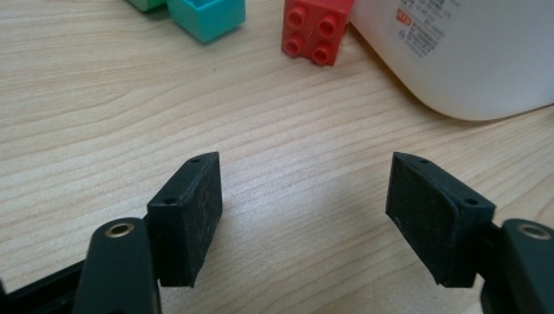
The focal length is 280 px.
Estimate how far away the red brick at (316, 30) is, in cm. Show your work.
True size ≈ 3.2 cm
Edge pixels: (282, 28), (343, 33)
Size in the image = √((343 - 282)² + (33 - 28)²) = 61 px
Distance = focal length × true size / size in the image = 280 × 3.2 / 61 = 14.7 cm
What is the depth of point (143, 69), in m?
0.147
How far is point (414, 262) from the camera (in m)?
0.104
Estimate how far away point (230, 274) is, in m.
0.098
